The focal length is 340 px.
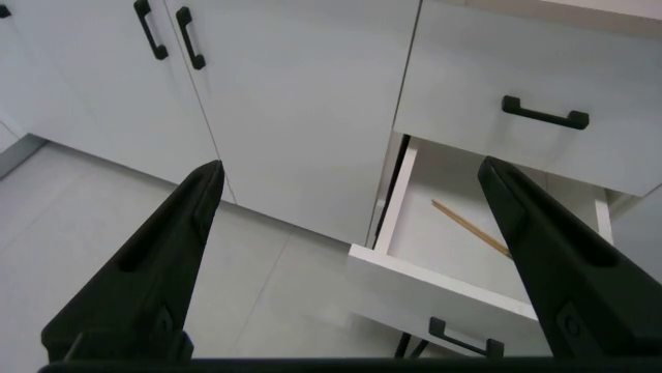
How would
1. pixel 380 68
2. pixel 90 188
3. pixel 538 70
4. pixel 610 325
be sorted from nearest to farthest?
pixel 610 325, pixel 538 70, pixel 380 68, pixel 90 188

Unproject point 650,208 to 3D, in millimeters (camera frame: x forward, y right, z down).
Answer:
(492, 478, 29)

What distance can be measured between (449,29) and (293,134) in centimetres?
33.0

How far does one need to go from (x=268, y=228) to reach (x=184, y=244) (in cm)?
96.9

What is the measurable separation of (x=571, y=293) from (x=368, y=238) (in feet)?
2.48

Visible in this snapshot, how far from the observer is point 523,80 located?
0.42m

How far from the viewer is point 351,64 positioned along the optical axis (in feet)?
1.57

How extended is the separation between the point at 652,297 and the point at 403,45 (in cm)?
41.9

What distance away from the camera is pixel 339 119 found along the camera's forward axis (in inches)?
22.27

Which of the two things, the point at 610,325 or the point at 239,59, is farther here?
the point at 239,59

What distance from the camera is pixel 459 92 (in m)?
0.46

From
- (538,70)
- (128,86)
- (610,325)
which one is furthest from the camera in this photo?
(128,86)

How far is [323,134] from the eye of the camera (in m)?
0.61

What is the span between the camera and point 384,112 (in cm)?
52.4

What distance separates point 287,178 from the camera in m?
0.75

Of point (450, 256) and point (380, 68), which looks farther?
point (450, 256)

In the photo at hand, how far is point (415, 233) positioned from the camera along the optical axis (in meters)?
0.64

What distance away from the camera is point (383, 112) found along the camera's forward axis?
525 mm

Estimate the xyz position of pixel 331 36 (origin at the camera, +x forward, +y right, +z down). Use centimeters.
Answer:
(45.7, 0.2, -20.9)

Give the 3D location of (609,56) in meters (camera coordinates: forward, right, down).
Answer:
(0.363, 0.308, -0.146)

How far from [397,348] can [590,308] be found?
0.86 meters

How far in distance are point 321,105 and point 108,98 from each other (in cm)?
53.5

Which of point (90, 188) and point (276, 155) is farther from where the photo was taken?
point (90, 188)
